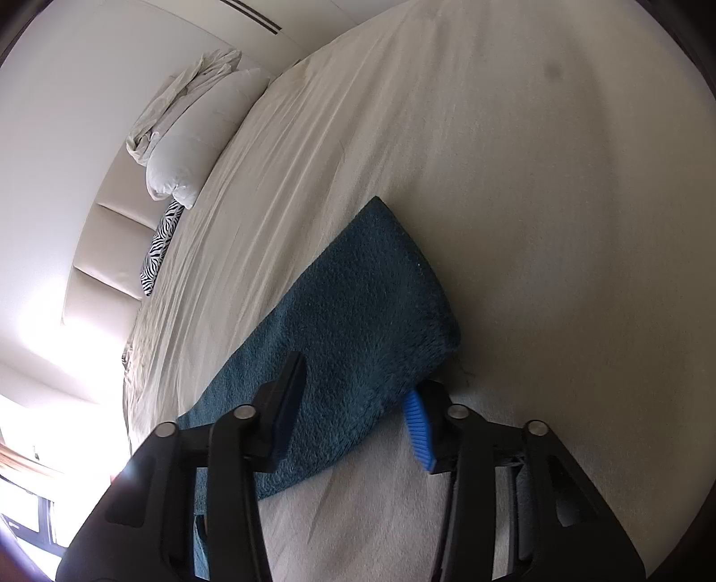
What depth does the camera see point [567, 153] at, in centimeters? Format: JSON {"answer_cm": 8.3}
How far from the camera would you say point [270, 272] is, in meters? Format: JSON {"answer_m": 0.223}
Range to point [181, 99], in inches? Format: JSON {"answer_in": 29.2}
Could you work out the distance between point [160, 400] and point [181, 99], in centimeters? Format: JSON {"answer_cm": 105.6}
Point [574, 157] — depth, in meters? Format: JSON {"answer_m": 0.080}
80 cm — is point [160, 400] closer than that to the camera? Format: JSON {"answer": true}
